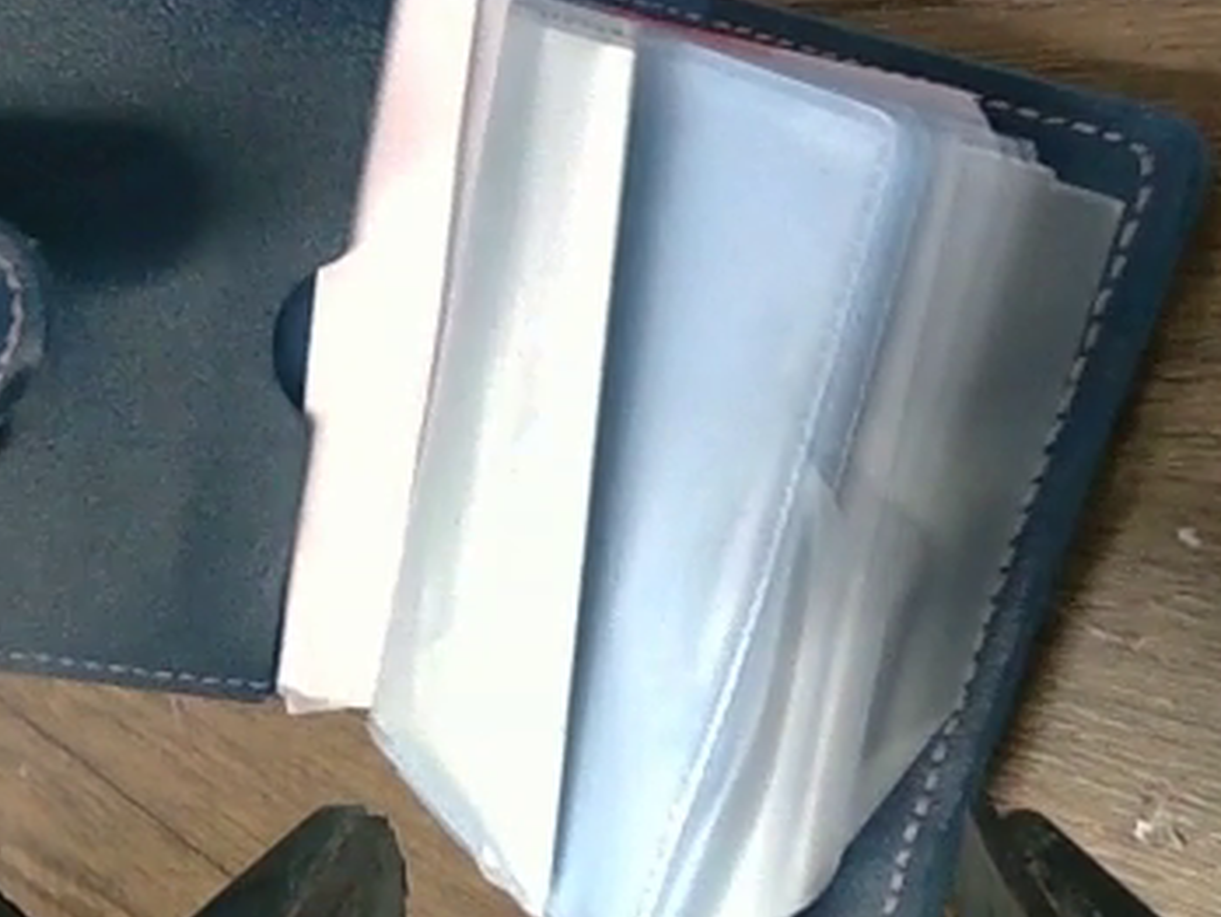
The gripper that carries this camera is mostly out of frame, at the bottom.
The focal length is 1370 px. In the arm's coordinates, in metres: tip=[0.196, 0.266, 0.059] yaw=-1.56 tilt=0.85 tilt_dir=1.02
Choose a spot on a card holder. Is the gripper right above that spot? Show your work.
Card holder: at (110, 47)
Going straight down, the gripper lands at: (997, 767)
Offset right in the picture: about -0.081 m
Offset up in the picture: about 0.071 m
Picture right, in the arm's axes = (cos(yaw), sin(yaw)) = (cos(-1.56), sin(-1.56)) = (0.011, -1.000)
Picture up, in the arm's axes = (-sin(yaw), cos(yaw)) = (1.000, 0.011)
Move = offset right * picture right + offset up * picture up = -0.081 * (0.011, -1.000) + 0.071 * (1.000, 0.011) = (0.070, 0.082) m
Goal = tip + move = (0.196, 0.266) + (0.070, 0.082) = (0.266, 0.348) m
Length of the move = sqrt(0.070^2 + 0.082^2) = 0.108 m
Lined up (within 0.02 m)? 0.108 >= 0.02, so no
